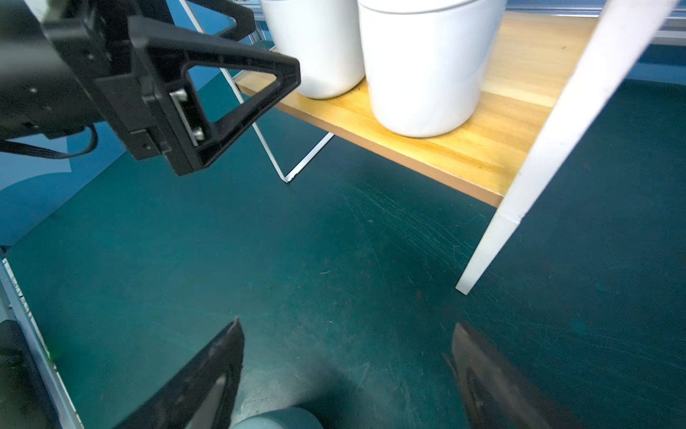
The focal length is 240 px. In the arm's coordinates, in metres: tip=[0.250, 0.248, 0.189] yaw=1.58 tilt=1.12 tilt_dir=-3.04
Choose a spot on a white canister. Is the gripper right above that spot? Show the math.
White canister: at (427, 42)
Going straight down, the gripper lands at: (376, 378)
Gap right in the image: about 0.050 m
Gap up in the image: about 0.115 m
Image right, in the arm's axes = (cos(yaw), sin(yaw)) = (cos(1.58), sin(1.58)) = (-0.009, 1.000)
Image up, in the arm's axes = (-sin(yaw), cos(yaw)) = (-1.000, -0.009)
Move = gap right * image right + gap up * image up = 0.050 * (-0.009, 1.000) + 0.115 * (-1.000, -0.009) = (-0.115, 0.049) m
New position = tip + move = (0.250, 0.248) + (-0.115, 0.049) = (0.135, 0.297) m
Distance to move = sqrt((-0.115)^2 + 0.049^2) = 0.125 m
Lined up (within 0.02 m)? 0.125 >= 0.02, so no
